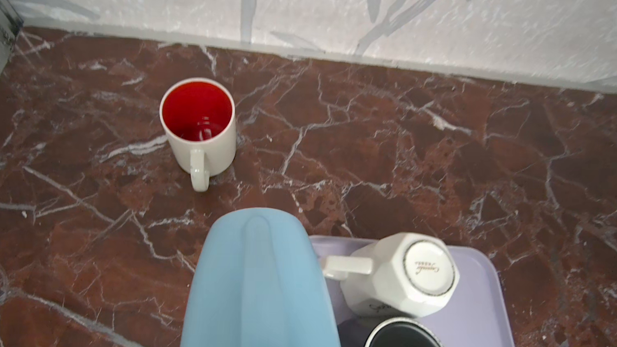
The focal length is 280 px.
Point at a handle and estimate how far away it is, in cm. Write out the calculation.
Pixel: (199, 175)
Opposite edges: (195, 149), (202, 191)
Apparent size = sqrt((202 - 195)**2 + (191 - 149)**2) = 43 px
True size ~ 4.6 cm
Depth = focal length * true size / apparent size = 280 * 4.6 / 43 = 30.0 cm
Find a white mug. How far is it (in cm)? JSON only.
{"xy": [196, 104], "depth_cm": 35.4}
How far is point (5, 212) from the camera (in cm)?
33.7
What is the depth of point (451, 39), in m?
0.479
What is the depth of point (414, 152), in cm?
42.4
